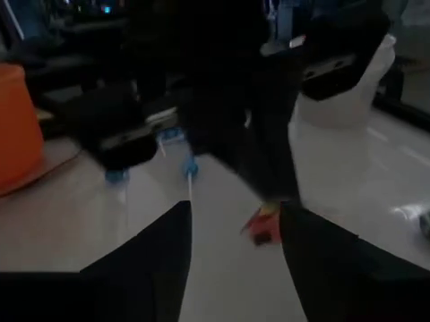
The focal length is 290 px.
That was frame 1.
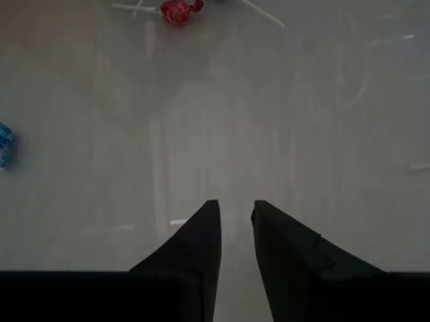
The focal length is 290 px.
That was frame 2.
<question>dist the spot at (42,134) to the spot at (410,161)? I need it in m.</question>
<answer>About 0.275 m, straight-line.</answer>
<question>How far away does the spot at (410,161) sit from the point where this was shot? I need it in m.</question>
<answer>I'd estimate 0.197 m.</answer>
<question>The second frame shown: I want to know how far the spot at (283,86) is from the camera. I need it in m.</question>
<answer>It's roughly 0.223 m from the lens.</answer>
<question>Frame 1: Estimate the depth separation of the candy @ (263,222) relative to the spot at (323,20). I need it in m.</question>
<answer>0.131 m farther.</answer>
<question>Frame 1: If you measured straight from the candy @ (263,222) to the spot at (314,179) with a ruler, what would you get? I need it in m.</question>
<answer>Straight line: 0.098 m.</answer>
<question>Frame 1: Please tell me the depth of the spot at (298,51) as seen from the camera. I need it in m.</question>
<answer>Roughly 0.171 m from the viewpoint.</answer>
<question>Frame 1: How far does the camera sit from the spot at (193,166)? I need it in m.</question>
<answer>Close to 0.381 m.</answer>
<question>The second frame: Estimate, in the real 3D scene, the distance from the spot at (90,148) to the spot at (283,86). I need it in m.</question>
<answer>They're about 0.156 m apart.</answer>
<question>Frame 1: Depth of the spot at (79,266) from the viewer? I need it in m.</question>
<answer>That's 0.265 m.</answer>
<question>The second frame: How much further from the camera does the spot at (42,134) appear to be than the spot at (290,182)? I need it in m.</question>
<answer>The spot at (42,134) sits 0.032 m further back.</answer>
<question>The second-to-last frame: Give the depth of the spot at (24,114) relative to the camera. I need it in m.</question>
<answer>Close to 0.387 m.</answer>
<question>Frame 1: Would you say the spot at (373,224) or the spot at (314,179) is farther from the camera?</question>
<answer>The spot at (314,179) is deeper.</answer>
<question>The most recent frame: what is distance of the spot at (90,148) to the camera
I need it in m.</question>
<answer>Looks like 0.226 m.</answer>
